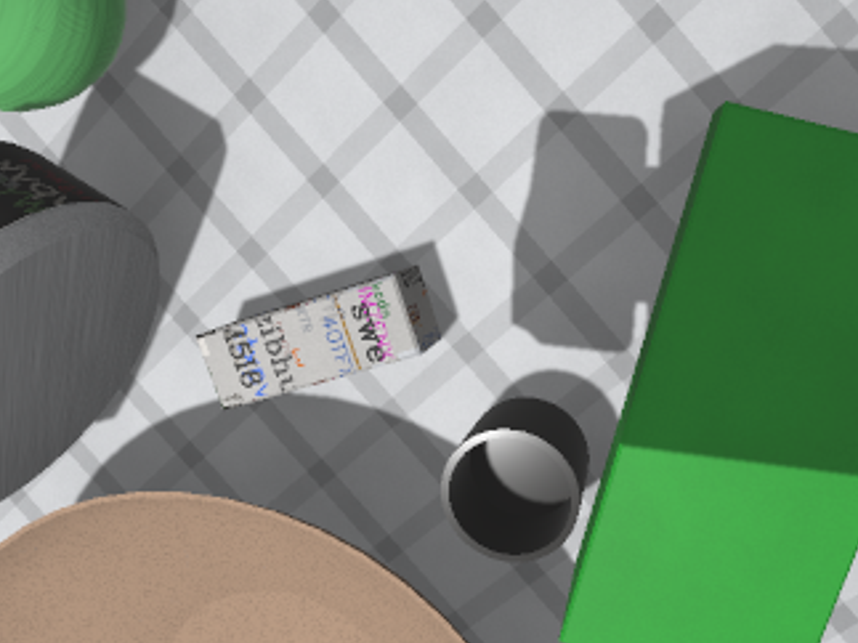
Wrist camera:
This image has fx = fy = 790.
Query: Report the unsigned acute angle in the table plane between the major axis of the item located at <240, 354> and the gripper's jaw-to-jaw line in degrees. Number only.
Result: 17
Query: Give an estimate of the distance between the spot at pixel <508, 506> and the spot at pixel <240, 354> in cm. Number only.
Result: 7.6
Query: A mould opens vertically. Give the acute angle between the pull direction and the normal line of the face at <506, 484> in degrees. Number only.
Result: 0
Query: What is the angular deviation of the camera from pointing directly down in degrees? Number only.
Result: 20
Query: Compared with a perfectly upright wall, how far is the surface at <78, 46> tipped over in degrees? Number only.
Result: 6
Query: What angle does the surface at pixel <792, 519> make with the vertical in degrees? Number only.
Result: 90
